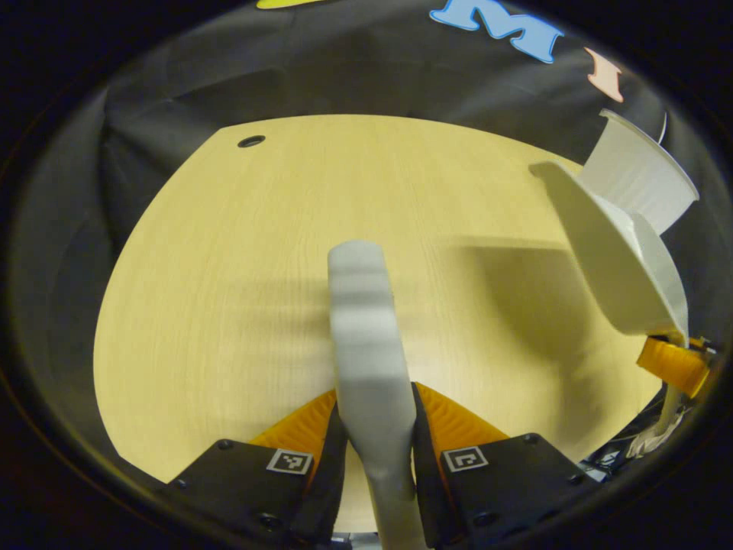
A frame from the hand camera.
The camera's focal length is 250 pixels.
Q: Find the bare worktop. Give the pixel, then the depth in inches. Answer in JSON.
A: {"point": [230, 291], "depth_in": 8}
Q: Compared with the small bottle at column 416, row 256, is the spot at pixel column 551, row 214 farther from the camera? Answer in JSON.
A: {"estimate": null}
